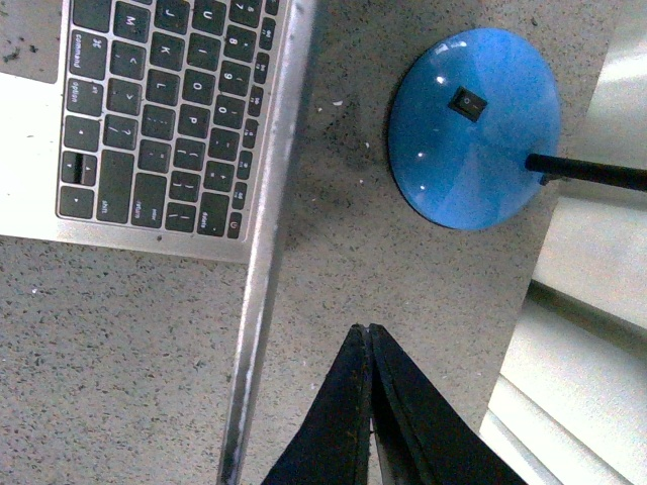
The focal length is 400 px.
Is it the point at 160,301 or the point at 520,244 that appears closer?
the point at 160,301

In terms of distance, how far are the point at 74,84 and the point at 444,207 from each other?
240 mm

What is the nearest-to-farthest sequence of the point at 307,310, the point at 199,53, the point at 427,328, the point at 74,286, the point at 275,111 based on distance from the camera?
the point at 275,111 < the point at 199,53 < the point at 74,286 < the point at 307,310 < the point at 427,328

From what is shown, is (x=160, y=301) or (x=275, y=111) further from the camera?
(x=160, y=301)

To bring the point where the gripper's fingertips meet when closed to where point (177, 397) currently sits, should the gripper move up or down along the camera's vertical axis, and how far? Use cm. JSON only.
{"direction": "down", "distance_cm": 8.3}

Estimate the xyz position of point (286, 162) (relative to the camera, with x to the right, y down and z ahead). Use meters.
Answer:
(-0.009, -0.021, 0.101)

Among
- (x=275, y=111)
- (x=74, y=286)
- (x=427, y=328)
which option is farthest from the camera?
(x=427, y=328)

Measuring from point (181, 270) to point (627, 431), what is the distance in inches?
11.93

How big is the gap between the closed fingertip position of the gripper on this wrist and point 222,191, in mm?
172

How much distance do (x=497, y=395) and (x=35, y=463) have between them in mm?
367

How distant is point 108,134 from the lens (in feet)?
0.724

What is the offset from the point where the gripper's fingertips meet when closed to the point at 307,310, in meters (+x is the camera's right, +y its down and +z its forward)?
(-0.020, 0.024, 0.195)

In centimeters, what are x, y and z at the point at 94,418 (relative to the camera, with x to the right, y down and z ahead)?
(-15.5, 11.6, 26.9)

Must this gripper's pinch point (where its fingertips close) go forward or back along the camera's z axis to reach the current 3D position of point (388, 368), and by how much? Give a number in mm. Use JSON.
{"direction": "back", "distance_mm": 19}

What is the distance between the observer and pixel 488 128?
0.888 feet

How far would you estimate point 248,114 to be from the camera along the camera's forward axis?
24.1cm

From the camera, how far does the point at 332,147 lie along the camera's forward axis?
0.269 meters

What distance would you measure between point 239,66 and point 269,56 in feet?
0.063

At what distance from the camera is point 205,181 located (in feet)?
0.794

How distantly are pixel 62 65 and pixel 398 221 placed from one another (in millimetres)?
225

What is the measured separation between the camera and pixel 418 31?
0.267m

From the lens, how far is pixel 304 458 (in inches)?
2.35

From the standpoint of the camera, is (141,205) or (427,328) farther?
(427,328)

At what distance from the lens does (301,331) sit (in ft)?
0.977

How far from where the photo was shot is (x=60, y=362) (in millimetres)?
253

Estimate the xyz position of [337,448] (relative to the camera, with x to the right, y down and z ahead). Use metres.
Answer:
(0.002, 0.031, 0.062)

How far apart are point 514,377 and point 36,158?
38.7cm
